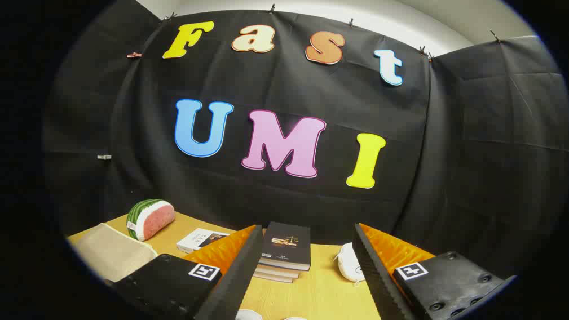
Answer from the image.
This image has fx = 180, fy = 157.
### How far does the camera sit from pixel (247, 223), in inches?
35.2in

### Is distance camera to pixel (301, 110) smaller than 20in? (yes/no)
no

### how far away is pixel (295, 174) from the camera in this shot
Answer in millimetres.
880mm

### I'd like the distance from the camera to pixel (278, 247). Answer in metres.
0.529m

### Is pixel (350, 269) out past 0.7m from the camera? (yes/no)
no

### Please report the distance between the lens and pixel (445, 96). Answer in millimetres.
800mm

